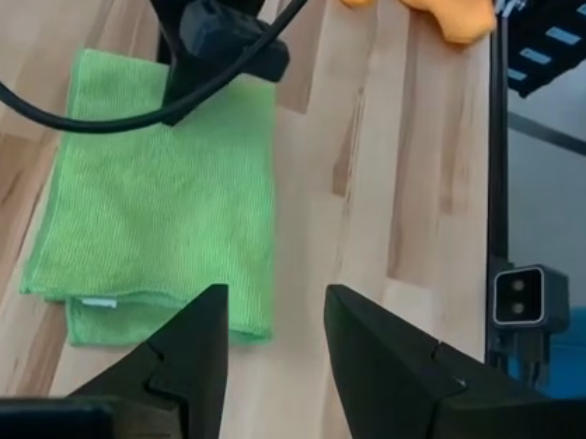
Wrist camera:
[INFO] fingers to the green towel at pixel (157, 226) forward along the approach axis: 7.7 inches
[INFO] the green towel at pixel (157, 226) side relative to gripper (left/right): left
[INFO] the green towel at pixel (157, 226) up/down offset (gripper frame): 1.9 inches down
